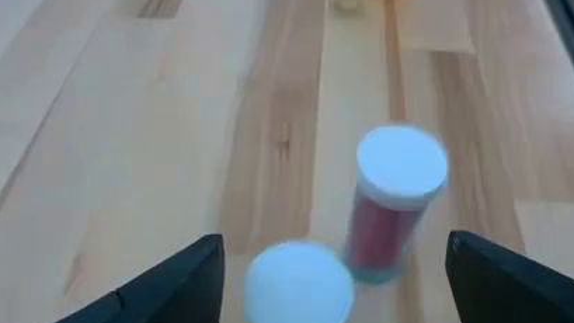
<question>How far does point (333, 122) lie from the point of view of this shot?</question>
<answer>8.8 inches.</answer>
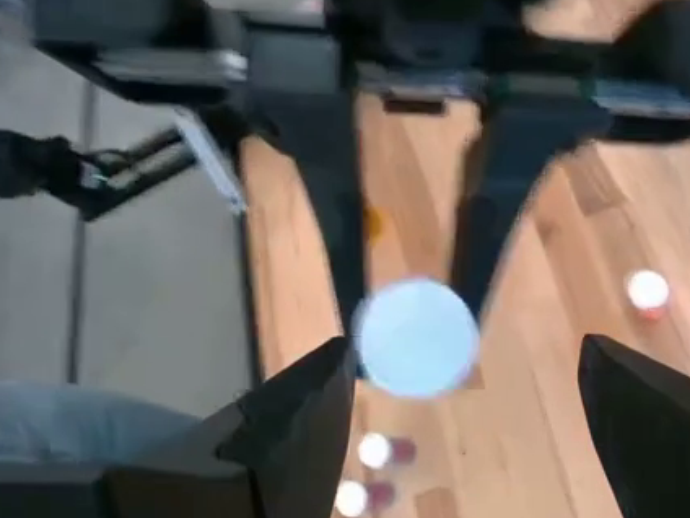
<question>How far does point (184, 294) lie from the point of view of this shot?</question>
<answer>65.8 inches.</answer>
